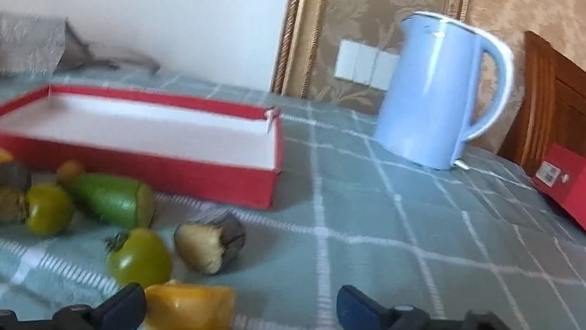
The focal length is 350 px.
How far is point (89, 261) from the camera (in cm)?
20.1
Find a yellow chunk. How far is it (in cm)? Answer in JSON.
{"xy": [183, 314], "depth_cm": 14.9}
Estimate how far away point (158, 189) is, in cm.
27.9
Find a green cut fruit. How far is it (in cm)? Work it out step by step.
Location: (112, 200)
Edges: (104, 222), (117, 175)
Span in the image = √((117 − 104)² + (222 − 175)²) = 49 px
Physical span ≈ 3.3 cm
Distance from the camera = focal length × physical span / span in the image = 350 × 3.3 / 49 = 23.6 cm
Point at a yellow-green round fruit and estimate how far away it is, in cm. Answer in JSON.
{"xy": [50, 206], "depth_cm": 20.1}
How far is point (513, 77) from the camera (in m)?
0.377
